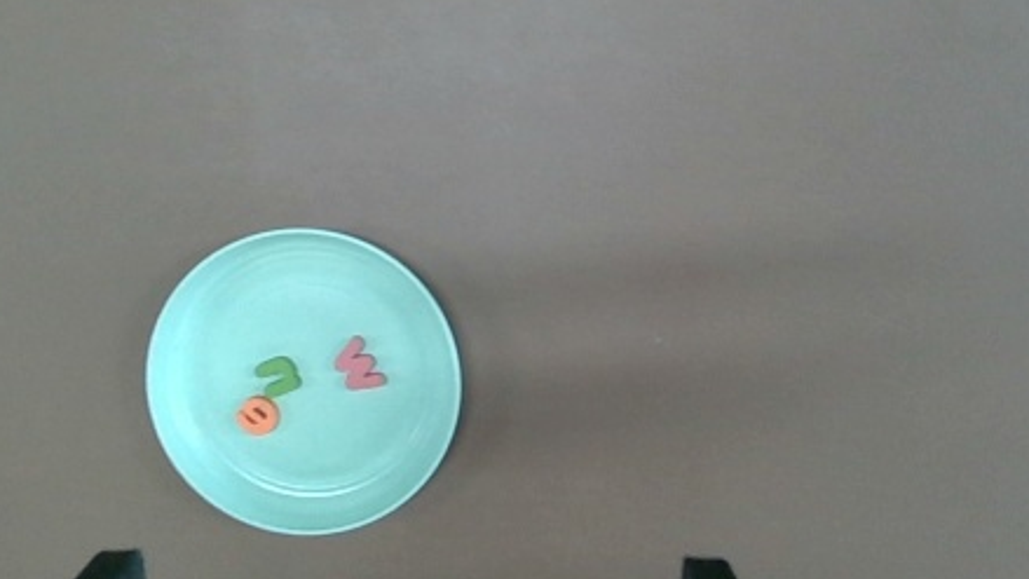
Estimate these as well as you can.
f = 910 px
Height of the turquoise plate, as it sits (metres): 0.019
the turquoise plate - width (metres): 0.199
